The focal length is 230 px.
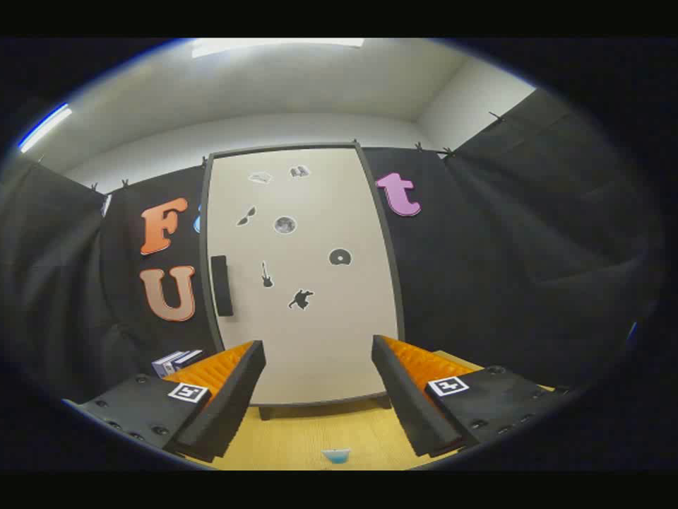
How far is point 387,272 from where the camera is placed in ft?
1.721

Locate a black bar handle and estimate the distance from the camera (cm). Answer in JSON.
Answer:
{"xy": [222, 285], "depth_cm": 44.4}

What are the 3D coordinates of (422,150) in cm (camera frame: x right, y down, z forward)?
(53.0, -73.2, 122.6)

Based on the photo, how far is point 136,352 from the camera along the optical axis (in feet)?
2.419

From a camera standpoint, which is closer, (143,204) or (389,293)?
(389,293)

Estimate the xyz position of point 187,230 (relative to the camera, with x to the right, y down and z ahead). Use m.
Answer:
(-0.729, -0.145, 0.946)

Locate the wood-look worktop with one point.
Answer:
(309, 438)

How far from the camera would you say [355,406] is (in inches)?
21.93

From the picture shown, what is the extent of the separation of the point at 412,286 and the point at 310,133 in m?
1.871

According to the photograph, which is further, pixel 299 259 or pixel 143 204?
pixel 143 204

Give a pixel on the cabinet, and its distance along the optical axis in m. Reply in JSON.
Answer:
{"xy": [309, 283], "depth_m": 0.494}

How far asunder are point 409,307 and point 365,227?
0.637 meters

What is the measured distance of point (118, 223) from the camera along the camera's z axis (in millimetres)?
876

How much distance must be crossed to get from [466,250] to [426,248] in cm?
25.4

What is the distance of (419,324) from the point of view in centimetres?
99.7

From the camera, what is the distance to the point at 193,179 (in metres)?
1.027

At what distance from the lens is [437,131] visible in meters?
2.052

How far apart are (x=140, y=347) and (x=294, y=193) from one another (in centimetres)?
116.7

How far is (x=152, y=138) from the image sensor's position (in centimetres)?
160.1

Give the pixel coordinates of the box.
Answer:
(176,361)

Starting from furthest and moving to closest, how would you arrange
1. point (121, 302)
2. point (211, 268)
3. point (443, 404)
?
point (121, 302) → point (211, 268) → point (443, 404)
